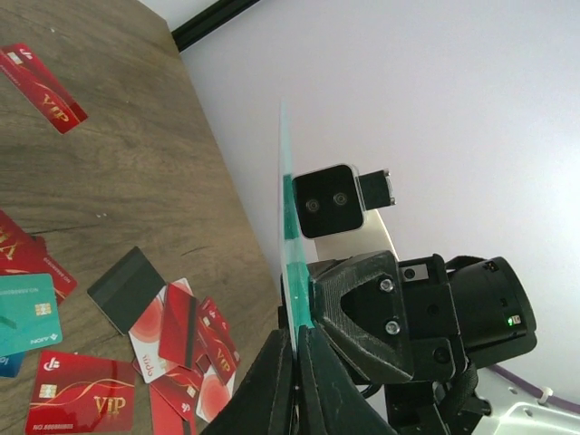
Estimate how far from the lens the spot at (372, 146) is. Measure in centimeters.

It's 65.4 cm away.

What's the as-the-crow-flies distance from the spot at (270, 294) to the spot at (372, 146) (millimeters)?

Approximately 327 mm.

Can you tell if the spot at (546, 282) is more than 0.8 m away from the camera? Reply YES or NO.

NO

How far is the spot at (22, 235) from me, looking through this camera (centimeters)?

It's about 27.2 cm away.

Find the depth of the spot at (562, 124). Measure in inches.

That's 22.2 in.

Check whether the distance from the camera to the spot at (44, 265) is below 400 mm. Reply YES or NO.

YES

